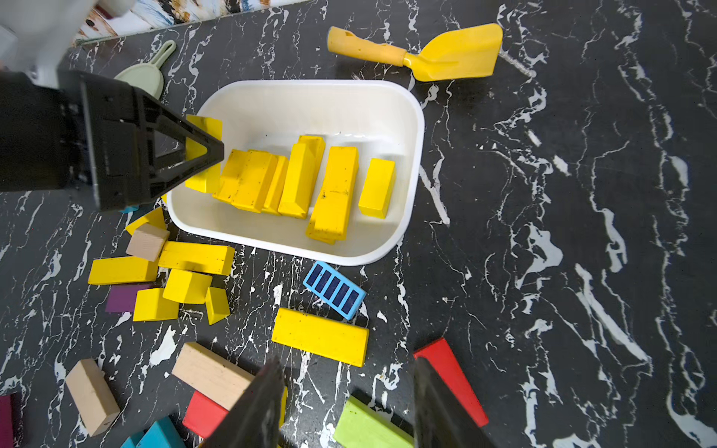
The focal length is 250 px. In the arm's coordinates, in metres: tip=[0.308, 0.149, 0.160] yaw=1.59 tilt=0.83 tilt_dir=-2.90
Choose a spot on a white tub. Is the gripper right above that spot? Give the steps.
White tub: pixel (367, 115)
Going straight down, the gripper lands at: (386, 341)
Gap right in the picture ≈ -0.007 m
Gap up in the picture ≈ 0.209 m
Picture right, in the arm's axes = (cos(yaw), sin(yaw)) = (cos(1.59), sin(1.59)) = (-0.019, 1.000)
Picture up, in the arm's axes = (-sin(yaw), cos(yaw)) = (-1.000, -0.019)
Move = gap right × picture right + gap up × picture up = -0.007 × (-0.019, 1.000) + 0.209 × (-1.000, -0.019) = (-0.209, -0.011) m
New position = tip + move = (0.308, 0.149) + (-0.209, -0.011) = (0.099, 0.138) m
Length of the move = √((-0.209)² + (-0.011)²) = 0.209 m
Lined up (within 0.02 m)? 0.209 ≥ 0.02, so no
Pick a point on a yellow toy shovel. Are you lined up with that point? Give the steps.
Yellow toy shovel: pixel (461, 53)
Going straight down, the gripper lands at: (386, 341)
Gap right in the picture ≈ 0.099 m
Gap up in the picture ≈ 0.283 m
Picture right, in the arm's axes = (cos(yaw), sin(yaw)) = (cos(1.59), sin(1.59)) = (-0.019, 1.000)
Picture up, in the arm's axes = (-sin(yaw), cos(yaw)) = (-1.000, -0.019)
Move = gap right × picture right + gap up × picture up = 0.099 × (-0.019, 1.000) + 0.283 × (-1.000, -0.019) = (-0.285, 0.094) m
New position = tip + move = (0.308, 0.149) + (-0.285, 0.094) = (0.023, 0.243) m
Length of the move = √((-0.285)² + 0.094²) = 0.300 m
Lined up (within 0.02 m)? 0.300 ≥ 0.02, so no
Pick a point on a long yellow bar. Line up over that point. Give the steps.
Long yellow bar: pixel (334, 339)
Going straight down, the gripper lands at: (386, 341)
Gap right in the picture ≈ -0.045 m
Gap up in the picture ≈ 0.002 m
Picture right, in the arm's axes = (cos(yaw), sin(yaw)) = (cos(1.59), sin(1.59)) = (-0.019, 1.000)
Picture up, in the arm's axes = (-sin(yaw), cos(yaw)) = (-1.000, -0.019)
Move = gap right × picture right + gap up × picture up = -0.045 × (-0.019, 1.000) + 0.002 × (-1.000, -0.019) = (-0.001, -0.045) m
New position = tip + move = (0.308, 0.149) + (-0.001, -0.045) = (0.307, 0.104) m
Length of the move = √((-0.001)² + (-0.045)²) = 0.045 m
Lined up before moving (within 0.02 m)? 0.045 ≥ 0.02, so no
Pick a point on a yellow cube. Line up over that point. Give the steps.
Yellow cube: pixel (379, 182)
Going straight down, the gripper lands at: (386, 341)
Gap right in the picture ≈ 0.003 m
Gap up in the picture ≈ 0.137 m
Picture right, in the arm's axes = (cos(yaw), sin(yaw)) = (cos(1.59), sin(1.59)) = (-0.019, 1.000)
Picture up, in the arm's axes = (-sin(yaw), cos(yaw)) = (-1.000, -0.019)
Move = gap right × picture right + gap up × picture up = 0.003 × (-0.019, 1.000) + 0.137 × (-1.000, -0.019) = (-0.137, 0.000) m
New position = tip + move = (0.308, 0.149) + (-0.137, 0.000) = (0.171, 0.149) m
Length of the move = √((-0.137)² + 0.000²) = 0.137 m
Lined up before moving (within 0.02 m)? 0.137 ≥ 0.02, so no
